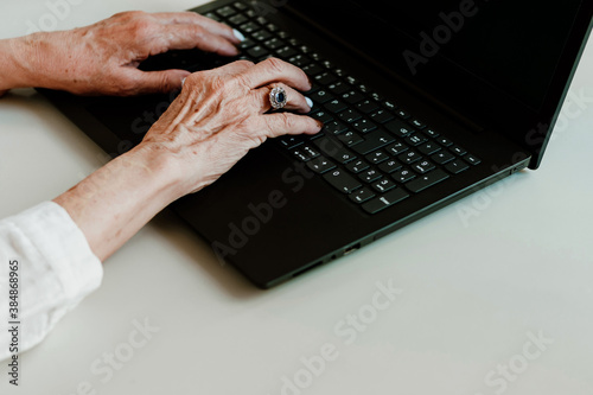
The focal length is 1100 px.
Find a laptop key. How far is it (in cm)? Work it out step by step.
Location: (384, 201)
Opposite edges: (363, 209), (406, 192)
Size in the image = sqrt((406 - 363)^2 + (209 - 192)^2) = 46 px
Real size: about 3.0 cm
Depth = focal length * real size / size in the image = 1100 * 3.0 / 46 = 71.7 cm
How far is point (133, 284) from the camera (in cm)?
69.7
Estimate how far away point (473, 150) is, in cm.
75.9
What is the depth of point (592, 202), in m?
0.76
